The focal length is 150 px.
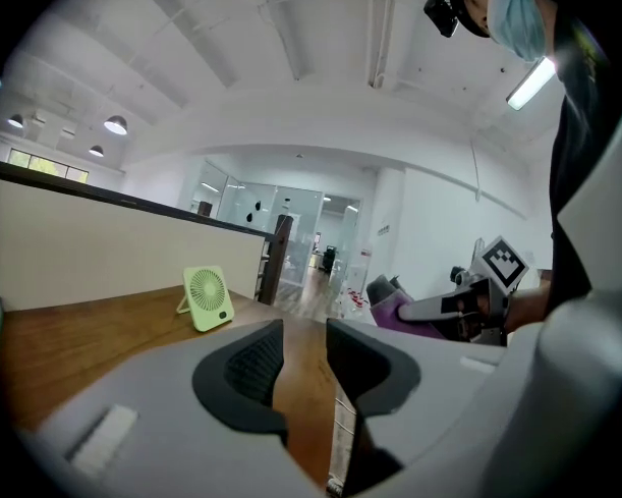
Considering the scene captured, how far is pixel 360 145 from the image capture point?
150.8 centimetres

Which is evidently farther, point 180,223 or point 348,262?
point 348,262

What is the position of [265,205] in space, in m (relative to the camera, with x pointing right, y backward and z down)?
(-1.213, -3.887, -1.159)

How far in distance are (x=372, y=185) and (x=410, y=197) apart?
207.3 cm

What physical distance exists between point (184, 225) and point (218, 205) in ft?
12.731

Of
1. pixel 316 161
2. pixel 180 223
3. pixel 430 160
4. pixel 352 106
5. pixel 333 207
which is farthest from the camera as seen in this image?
pixel 333 207

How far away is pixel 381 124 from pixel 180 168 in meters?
3.525

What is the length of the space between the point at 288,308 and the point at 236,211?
316.5 centimetres

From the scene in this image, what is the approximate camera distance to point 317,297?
307.7 centimetres

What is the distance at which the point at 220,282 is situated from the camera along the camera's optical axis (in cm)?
42.0

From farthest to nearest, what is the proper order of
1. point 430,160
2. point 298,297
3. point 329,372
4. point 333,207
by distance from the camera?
point 333,207, point 298,297, point 430,160, point 329,372

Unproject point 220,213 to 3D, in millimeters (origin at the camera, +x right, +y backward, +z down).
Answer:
(-2394, -3665, -939)

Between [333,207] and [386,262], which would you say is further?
[333,207]

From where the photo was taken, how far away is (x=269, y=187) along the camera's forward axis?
3.857 meters

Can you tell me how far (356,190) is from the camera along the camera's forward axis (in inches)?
133.20

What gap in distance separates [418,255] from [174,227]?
192.2 cm

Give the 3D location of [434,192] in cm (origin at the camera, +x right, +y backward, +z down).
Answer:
(140.4, -141.6, -63.7)

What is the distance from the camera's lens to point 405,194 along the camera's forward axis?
4.876 ft

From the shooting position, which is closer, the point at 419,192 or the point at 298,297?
the point at 419,192

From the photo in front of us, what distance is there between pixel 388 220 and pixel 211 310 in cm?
213.3

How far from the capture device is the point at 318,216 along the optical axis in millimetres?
3636

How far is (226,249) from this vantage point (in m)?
0.741

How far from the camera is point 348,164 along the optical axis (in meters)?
3.347
